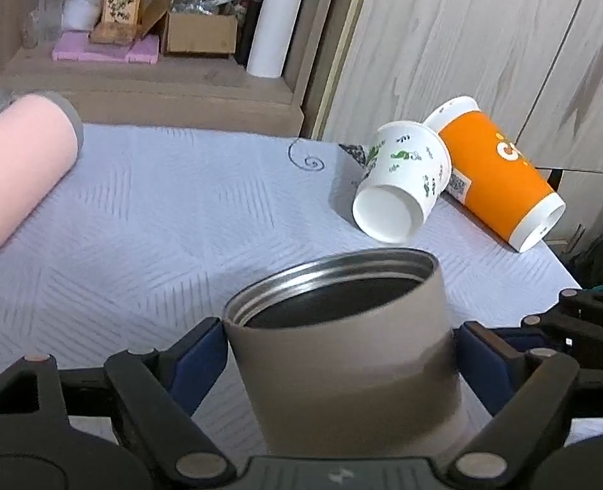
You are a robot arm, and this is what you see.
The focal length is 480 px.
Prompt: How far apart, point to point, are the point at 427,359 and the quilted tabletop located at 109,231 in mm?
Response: 217

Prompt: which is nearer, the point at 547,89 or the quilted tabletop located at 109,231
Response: quilted tabletop located at 109,231

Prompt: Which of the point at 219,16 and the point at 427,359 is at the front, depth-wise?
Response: point at 427,359

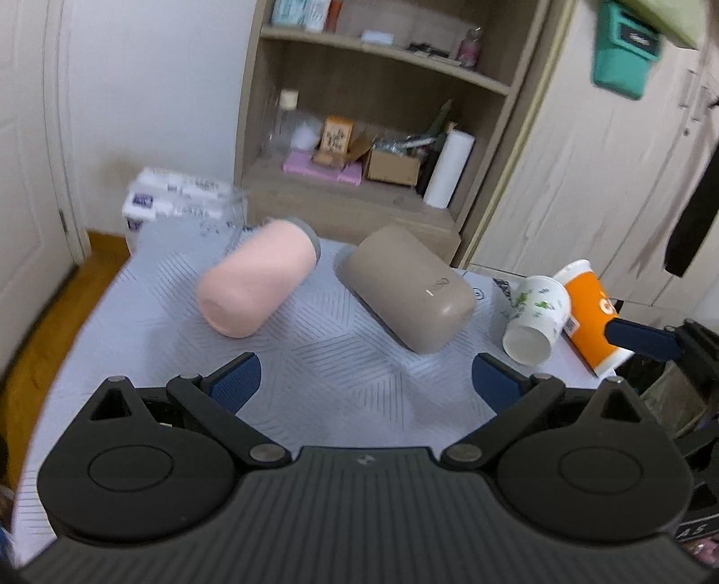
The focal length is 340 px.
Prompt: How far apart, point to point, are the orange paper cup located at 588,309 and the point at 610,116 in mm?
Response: 404

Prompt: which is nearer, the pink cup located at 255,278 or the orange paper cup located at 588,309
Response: pink cup

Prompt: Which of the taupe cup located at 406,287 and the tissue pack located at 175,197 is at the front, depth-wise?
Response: taupe cup

